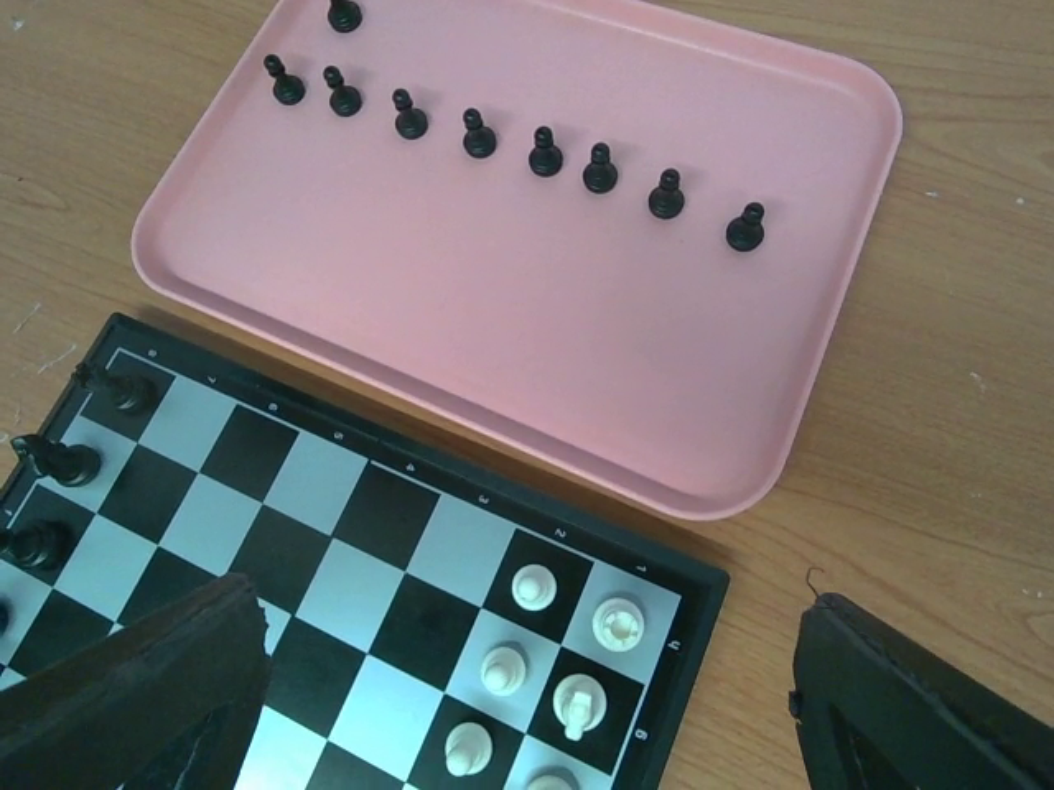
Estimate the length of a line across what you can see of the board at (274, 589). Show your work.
Actual size ≈ 28.0 cm
Edge pixels: (12, 478), (667, 756)
Apparent size = √((667 - 12)² + (756 - 478)²) = 712 px
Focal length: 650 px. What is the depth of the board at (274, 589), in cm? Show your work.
Depth = focal length · actual size / apparent size = 650 · 28.0 / 712 = 25.6 cm
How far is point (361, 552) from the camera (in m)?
0.244
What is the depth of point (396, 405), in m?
0.275
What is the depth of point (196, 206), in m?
0.311
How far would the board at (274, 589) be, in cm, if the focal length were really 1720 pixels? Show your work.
Depth = focal length · actual size / apparent size = 1720 · 28.0 / 712 = 67.6 cm
